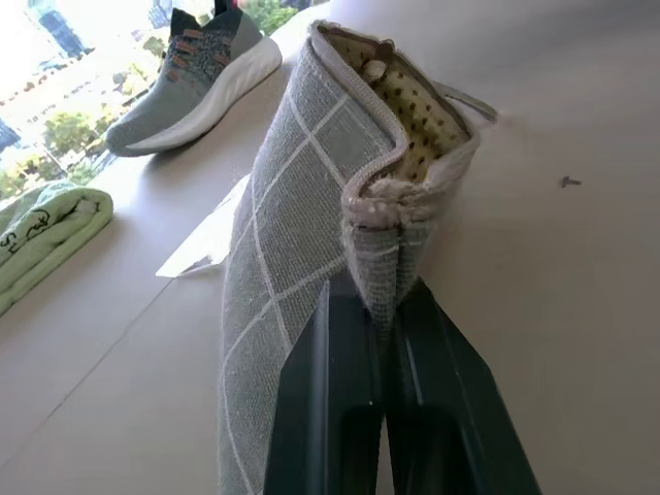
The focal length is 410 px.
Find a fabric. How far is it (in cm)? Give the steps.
Position in the image: (324, 205)
Edge pixels: (218, 468), (386, 104)
Span in pixels = √((386 − 218)² + (468 − 104)²) = 401 px
Real span ≈ 11.8 cm
Depth = focal length × real span ÷ span in pixels = 410 × 11.8 ÷ 401 = 12.1 cm
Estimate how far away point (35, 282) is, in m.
0.339
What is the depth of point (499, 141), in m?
0.196
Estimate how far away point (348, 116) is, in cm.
12.1
